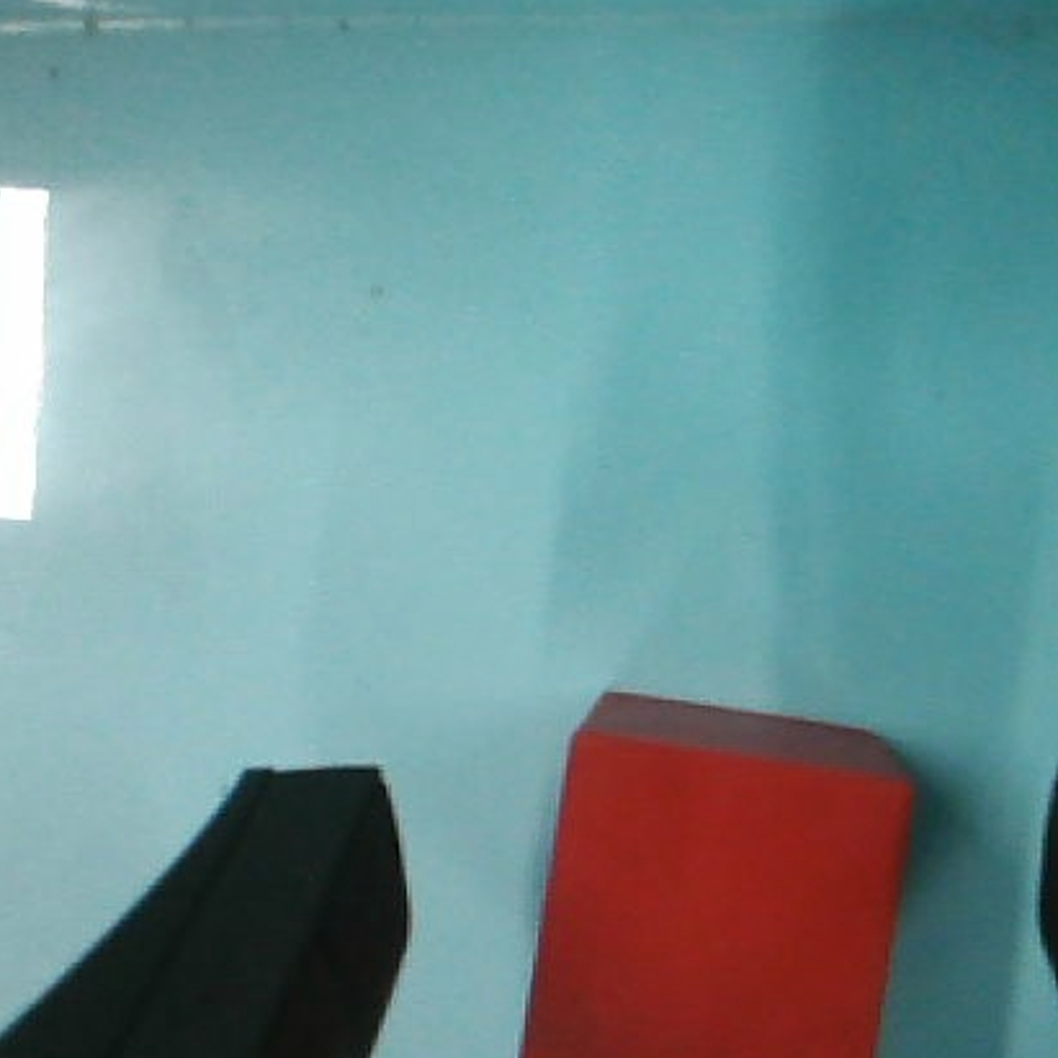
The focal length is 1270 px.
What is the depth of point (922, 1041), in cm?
17.0
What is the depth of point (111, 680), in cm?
17.6
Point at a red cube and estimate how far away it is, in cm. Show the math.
Location: (722, 928)
Edge pixels: (547, 883), (895, 939)
Size in pixels = sqrt((895 - 547)^2 + (939 - 883)^2) = 352 px
Real size ≈ 3.9 cm
Distance = focal length * real size / size in pixels = 1270 * 3.9 / 352 = 14.1 cm
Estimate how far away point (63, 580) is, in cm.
17.6
